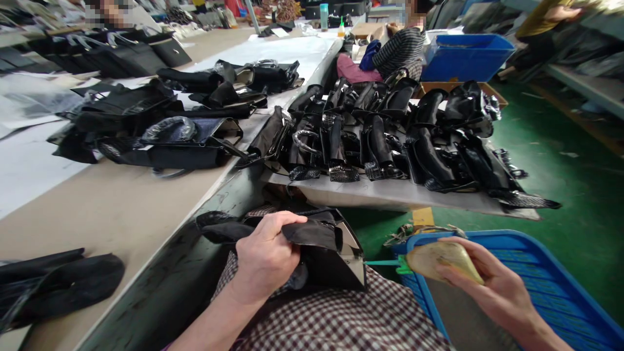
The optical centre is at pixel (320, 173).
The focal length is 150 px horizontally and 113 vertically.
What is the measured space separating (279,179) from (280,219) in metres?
0.372

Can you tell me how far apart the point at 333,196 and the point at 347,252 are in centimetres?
46.7

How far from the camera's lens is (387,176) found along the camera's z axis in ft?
1.414

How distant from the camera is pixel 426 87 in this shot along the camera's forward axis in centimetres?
120.7

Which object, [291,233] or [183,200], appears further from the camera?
[183,200]

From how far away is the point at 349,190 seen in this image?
1.647ft

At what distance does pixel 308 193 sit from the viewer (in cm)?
82.8

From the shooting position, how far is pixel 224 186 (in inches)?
15.73

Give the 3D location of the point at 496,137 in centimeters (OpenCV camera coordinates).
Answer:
(154.0, -41.7, 133.7)

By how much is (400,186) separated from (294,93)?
70.9 centimetres

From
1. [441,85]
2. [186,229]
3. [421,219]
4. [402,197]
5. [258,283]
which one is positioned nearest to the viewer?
[258,283]

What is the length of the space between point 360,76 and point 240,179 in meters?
1.356

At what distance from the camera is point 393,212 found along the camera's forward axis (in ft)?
3.559

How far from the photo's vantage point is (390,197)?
48.6 cm

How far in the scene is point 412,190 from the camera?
502mm

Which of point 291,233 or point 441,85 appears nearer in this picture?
point 291,233

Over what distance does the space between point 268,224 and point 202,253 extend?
0.361 metres

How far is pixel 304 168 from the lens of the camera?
1.606ft

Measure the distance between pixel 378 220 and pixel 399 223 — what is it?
0.132 metres

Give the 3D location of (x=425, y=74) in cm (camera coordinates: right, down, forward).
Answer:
(89.0, -112.1, 129.1)

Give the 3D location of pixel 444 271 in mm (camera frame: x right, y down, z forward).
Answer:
(164, 172, 202)

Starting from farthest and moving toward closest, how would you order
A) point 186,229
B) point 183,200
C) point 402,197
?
1. point 402,197
2. point 183,200
3. point 186,229

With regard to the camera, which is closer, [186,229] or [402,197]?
[186,229]
